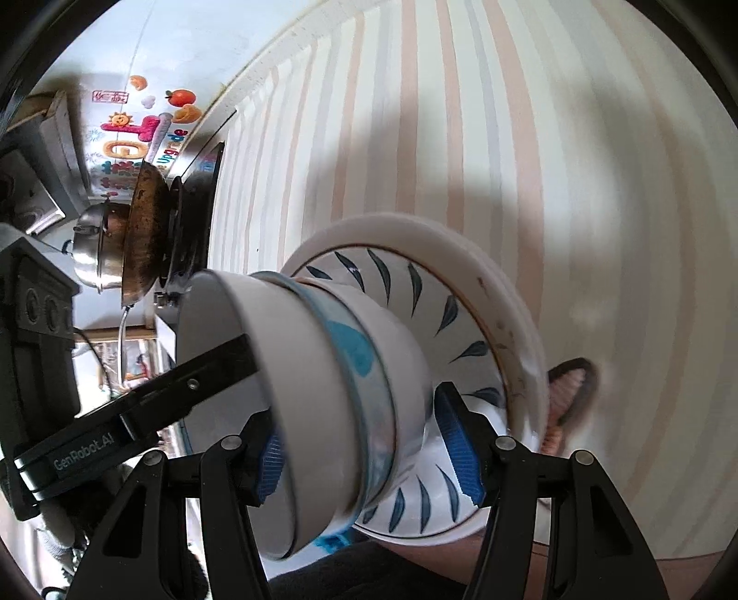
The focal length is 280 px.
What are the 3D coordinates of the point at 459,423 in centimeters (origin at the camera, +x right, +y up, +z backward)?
(3.1, -3.6, -8.7)

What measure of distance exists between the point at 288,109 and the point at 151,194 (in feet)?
0.94

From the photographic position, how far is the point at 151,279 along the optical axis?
409 millimetres

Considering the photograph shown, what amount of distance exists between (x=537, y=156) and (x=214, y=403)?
0.22m

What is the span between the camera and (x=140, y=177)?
1.058 ft

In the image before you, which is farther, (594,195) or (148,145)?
(148,145)

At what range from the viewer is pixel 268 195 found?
280 mm

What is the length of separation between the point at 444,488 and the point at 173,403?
138 millimetres

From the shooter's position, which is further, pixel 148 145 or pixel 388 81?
pixel 148 145

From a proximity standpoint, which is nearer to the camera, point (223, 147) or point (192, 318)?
point (192, 318)

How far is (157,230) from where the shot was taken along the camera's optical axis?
36.9 centimetres

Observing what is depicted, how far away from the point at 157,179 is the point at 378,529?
22.75 inches

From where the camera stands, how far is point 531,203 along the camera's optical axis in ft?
0.39

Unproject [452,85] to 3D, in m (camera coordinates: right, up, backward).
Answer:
(0.057, 0.152, -0.137)

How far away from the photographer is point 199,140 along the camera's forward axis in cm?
46.5

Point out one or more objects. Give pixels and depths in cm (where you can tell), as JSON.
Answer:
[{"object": "slipper", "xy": [571, 392], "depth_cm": 11.1}, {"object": "steel pot", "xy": [98, 246]}, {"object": "colourful sticker", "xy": [148, 129]}, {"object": "white bowl", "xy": [277, 346], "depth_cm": 7.1}]

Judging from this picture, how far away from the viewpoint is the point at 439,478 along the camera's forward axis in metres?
0.13

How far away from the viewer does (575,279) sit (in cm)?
10.9
